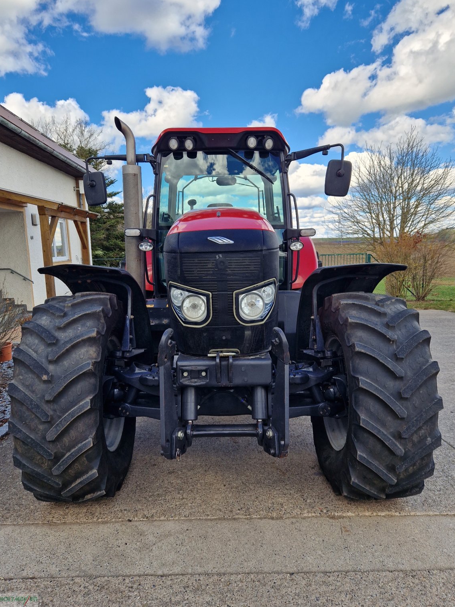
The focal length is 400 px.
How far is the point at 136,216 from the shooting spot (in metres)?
3.17

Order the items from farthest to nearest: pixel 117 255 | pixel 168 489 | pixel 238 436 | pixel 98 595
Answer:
pixel 117 255 > pixel 168 489 > pixel 238 436 > pixel 98 595

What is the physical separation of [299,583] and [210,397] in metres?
0.99

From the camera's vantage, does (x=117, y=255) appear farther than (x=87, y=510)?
Yes

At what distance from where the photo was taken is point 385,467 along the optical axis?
2064mm

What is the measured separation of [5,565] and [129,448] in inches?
39.4

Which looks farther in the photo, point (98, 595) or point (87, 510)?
point (87, 510)

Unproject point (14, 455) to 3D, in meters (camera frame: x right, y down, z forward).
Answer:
(-1.11, 0.79, 2.09)

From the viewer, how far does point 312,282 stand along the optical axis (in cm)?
260

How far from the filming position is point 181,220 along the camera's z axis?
2.47 metres

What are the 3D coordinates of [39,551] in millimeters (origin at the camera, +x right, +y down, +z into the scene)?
(-950, 1252, 2023)

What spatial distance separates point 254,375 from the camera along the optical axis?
2164 millimetres

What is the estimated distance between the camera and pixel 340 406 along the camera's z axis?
2.39 metres

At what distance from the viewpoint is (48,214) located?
9.63m

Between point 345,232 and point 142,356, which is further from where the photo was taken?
point 345,232

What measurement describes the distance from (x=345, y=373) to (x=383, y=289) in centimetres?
1595

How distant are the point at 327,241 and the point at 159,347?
59.7 feet

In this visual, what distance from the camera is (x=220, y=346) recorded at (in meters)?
2.27

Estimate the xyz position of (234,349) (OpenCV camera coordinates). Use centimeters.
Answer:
(4, 26, 228)

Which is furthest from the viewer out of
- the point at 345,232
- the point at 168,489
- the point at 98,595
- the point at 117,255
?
the point at 117,255

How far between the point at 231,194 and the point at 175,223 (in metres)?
1.11

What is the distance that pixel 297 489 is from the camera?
2.57m

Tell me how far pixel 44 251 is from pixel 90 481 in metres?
8.54
